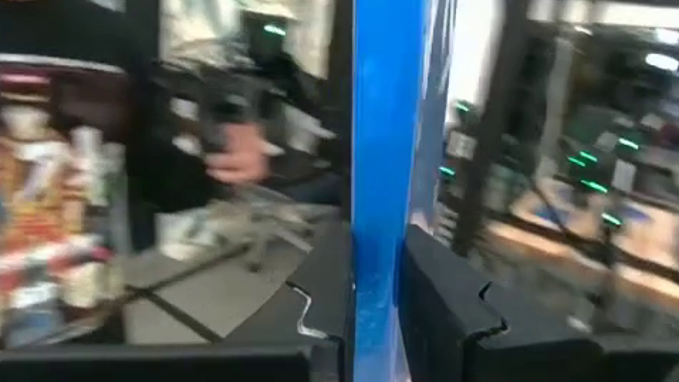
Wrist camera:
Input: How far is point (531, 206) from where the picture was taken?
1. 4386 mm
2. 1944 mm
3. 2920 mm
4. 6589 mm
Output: 2
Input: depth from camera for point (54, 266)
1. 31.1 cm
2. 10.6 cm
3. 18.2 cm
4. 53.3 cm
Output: 4
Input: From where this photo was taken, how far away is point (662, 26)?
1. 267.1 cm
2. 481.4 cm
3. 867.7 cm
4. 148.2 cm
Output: 1
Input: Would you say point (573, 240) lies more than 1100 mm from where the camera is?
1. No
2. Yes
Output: 2
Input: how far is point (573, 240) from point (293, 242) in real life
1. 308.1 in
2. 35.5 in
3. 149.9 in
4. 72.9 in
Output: 4
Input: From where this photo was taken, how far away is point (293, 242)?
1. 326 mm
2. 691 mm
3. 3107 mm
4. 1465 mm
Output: 3
